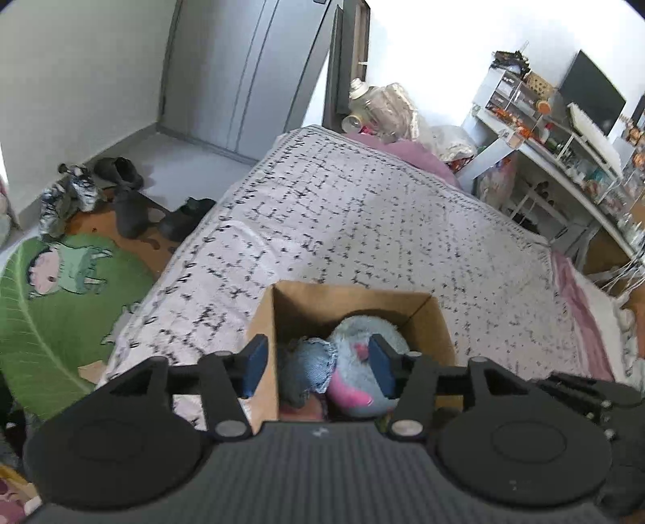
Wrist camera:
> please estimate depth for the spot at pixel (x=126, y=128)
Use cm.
109.9 centimetres
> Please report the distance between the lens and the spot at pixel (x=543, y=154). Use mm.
652 millimetres
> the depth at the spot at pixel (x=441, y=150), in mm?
871 millimetres
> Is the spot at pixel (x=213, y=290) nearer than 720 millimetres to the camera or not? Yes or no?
Yes
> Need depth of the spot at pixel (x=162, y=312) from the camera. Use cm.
26.3 centimetres
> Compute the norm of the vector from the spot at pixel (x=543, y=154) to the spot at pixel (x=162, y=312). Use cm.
97.3 centimetres
